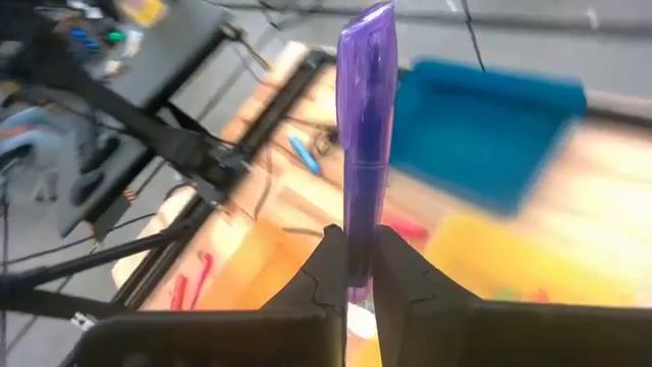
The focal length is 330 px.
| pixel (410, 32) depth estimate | 202.8 cm |
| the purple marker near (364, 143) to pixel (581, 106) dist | 44.1 cm |
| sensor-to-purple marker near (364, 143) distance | 8.7 cm |
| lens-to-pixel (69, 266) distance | 59.0 cm |
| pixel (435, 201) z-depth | 49.1 cm |
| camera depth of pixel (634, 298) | 33.6 cm |
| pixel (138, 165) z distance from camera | 93.3 cm |
